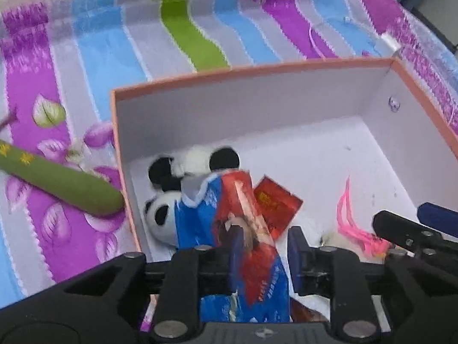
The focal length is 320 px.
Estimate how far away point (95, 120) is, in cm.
34.6
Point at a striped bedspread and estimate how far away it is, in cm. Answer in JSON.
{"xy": [32, 75], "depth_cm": 34.2}
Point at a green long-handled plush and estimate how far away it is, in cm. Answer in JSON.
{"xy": [80, 189], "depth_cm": 28.5}
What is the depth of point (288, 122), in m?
0.40
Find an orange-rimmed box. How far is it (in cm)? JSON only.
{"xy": [310, 125], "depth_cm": 42.6}
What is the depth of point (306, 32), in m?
0.54
